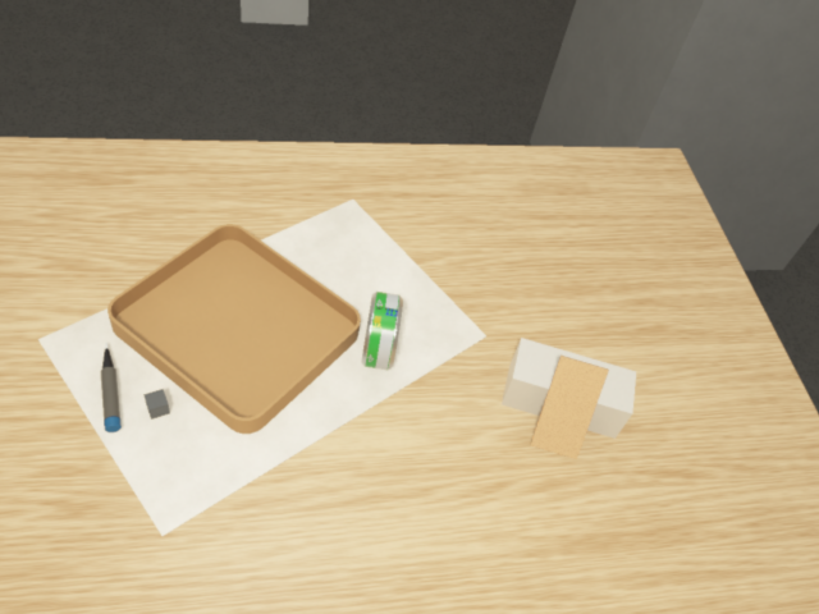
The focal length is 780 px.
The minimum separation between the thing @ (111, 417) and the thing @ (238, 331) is 1.5 cm.
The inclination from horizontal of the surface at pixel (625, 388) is 0 degrees.
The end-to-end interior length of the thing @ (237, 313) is 21.5 cm.
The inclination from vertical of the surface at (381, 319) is 70 degrees.
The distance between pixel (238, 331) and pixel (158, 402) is 12.7 cm.
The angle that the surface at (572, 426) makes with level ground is 55 degrees.
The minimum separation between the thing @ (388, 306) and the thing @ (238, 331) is 0.8 cm.
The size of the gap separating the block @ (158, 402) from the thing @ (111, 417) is 2.5 cm.
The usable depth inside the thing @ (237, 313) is 2.4 cm.
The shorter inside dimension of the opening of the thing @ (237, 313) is 18.7 cm.
